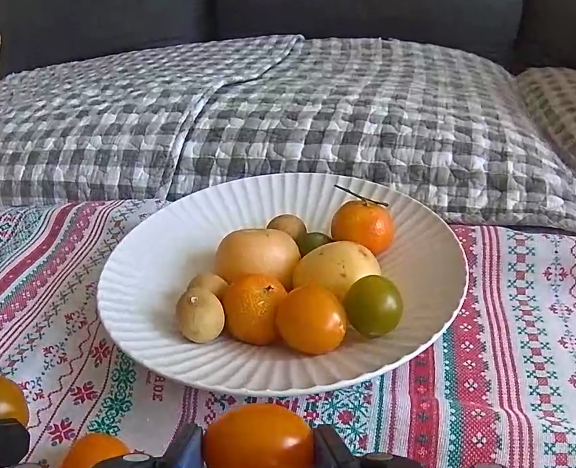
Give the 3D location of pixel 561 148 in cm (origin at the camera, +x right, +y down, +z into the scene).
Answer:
(30.0, -10.6, 48.7)

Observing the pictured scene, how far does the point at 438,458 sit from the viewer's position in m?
0.20

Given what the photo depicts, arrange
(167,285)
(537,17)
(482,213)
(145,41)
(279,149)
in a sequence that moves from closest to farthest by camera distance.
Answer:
(167,285) < (482,213) < (279,149) < (537,17) < (145,41)

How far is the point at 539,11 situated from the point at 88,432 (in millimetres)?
859

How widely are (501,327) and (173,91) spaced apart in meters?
0.40

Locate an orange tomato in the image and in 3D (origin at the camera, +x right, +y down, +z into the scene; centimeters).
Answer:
(259, 448), at (-0.7, 5.5, 12.0)

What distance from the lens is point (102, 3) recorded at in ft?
3.00

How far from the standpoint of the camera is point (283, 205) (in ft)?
1.18

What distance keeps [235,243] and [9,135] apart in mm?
380

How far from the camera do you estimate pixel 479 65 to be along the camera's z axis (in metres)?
0.69

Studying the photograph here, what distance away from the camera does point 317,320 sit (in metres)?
0.23

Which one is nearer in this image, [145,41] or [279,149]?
[279,149]

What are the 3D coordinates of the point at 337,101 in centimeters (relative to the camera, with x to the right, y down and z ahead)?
(4.7, -12.8, 46.3)

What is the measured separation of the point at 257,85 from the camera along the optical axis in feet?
1.77

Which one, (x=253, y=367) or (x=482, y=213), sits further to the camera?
(x=482, y=213)

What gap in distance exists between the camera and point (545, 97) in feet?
2.02

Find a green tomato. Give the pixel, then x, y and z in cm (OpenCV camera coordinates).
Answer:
[372,305], at (4.1, 3.4, 23.5)

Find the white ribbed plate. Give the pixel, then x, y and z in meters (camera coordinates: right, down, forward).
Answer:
(433, 295), at (0.078, 0.031, 0.256)

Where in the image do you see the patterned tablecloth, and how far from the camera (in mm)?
(547,335), 261 mm

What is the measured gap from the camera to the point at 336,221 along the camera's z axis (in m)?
0.30

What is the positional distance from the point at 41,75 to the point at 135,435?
896 millimetres
